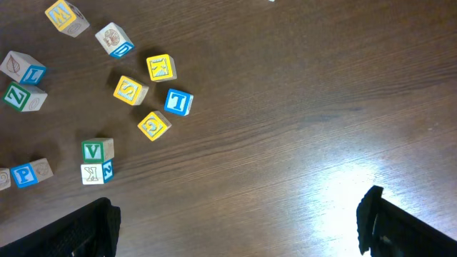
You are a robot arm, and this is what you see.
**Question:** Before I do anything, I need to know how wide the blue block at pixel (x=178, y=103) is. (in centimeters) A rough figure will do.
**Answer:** 3cm

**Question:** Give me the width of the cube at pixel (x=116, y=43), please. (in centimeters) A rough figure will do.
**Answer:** 3cm

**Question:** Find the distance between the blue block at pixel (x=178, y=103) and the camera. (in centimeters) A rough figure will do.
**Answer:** 31cm

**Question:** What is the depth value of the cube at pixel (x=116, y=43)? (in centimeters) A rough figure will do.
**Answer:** 30cm

